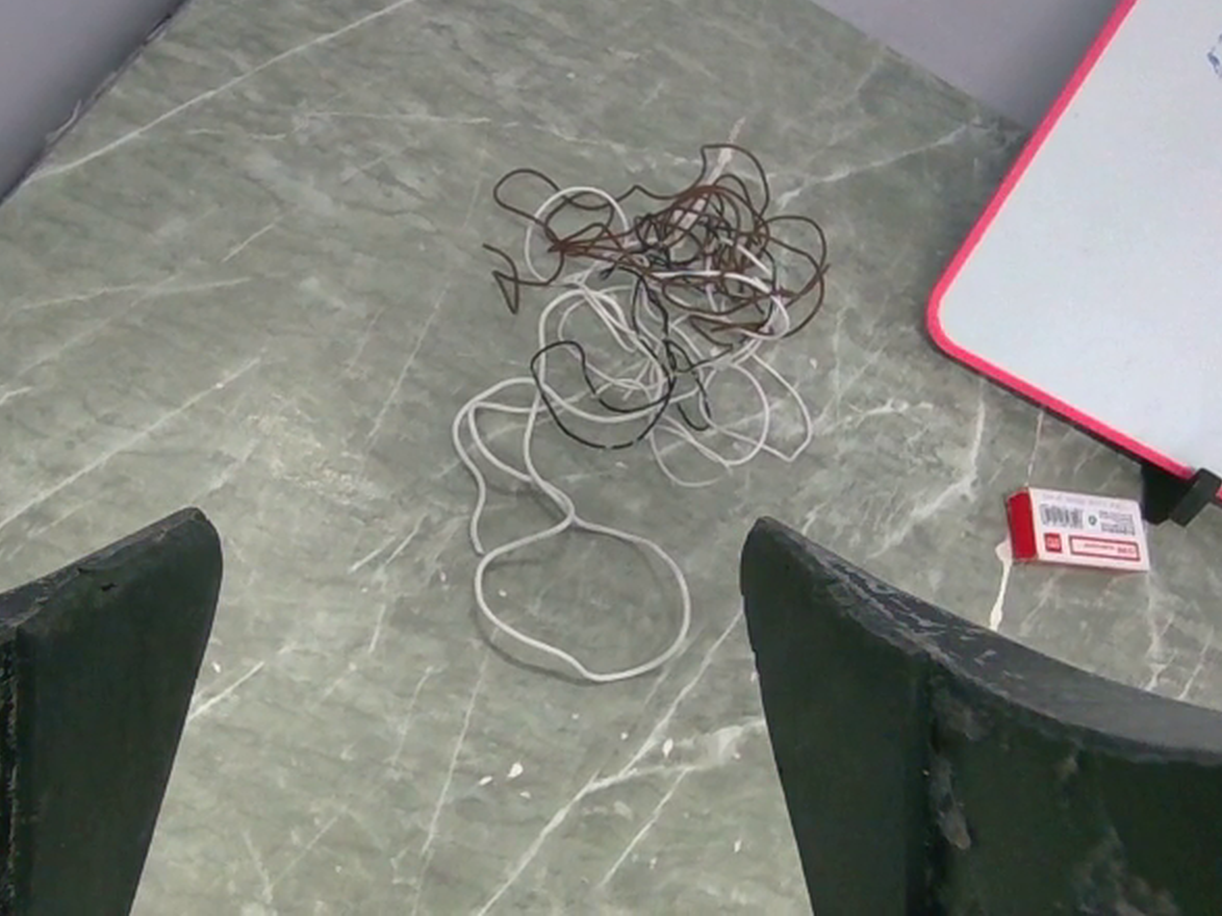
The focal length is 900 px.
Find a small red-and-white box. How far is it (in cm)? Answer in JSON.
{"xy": [1071, 529], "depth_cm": 45.3}
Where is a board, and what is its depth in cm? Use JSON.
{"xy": [1168, 290], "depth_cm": 45.2}
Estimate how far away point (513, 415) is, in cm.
41.7
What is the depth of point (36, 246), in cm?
38.9
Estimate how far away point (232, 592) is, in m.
0.36
